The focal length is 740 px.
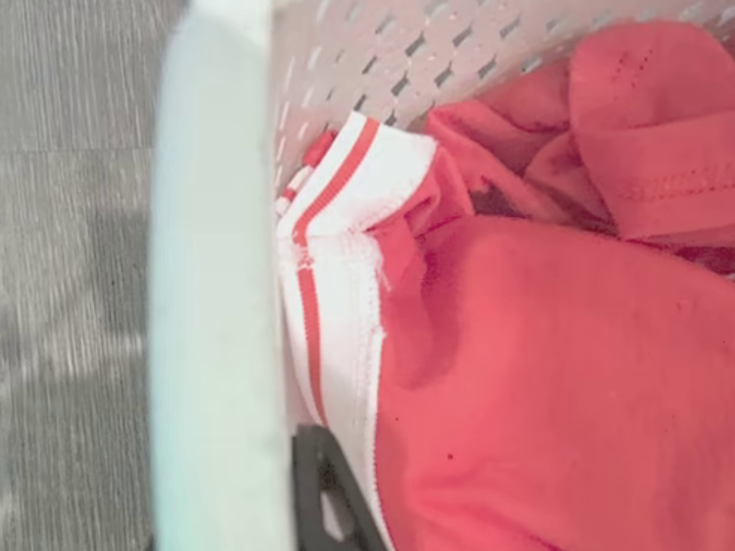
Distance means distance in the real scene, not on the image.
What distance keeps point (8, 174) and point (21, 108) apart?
0.096 feet

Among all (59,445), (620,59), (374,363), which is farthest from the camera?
(59,445)

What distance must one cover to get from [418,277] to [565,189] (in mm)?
40

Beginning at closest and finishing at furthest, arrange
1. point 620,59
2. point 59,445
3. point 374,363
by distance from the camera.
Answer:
1. point 374,363
2. point 620,59
3. point 59,445

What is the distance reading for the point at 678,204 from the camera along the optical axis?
0.544 feet

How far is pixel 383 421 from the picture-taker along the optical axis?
148 millimetres

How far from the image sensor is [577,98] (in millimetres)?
173

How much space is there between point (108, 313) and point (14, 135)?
87 mm

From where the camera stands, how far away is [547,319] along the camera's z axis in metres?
0.162

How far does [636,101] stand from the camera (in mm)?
174

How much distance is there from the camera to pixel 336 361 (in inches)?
5.73

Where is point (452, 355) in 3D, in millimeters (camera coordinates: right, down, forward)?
(18, 17, 156)

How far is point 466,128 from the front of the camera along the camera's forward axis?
18.1cm

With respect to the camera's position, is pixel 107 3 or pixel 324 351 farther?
pixel 107 3

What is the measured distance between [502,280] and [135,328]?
205 mm

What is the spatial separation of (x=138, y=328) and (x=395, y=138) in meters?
0.194

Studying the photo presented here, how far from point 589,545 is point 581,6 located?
4.61 inches

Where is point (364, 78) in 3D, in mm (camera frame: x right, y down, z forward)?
(-1, -41, 159)

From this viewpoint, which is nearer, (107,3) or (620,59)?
(620,59)

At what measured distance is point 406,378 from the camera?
15.4cm

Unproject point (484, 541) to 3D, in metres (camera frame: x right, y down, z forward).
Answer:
(0.025, 0.057, 0.156)

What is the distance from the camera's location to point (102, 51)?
1.059 feet
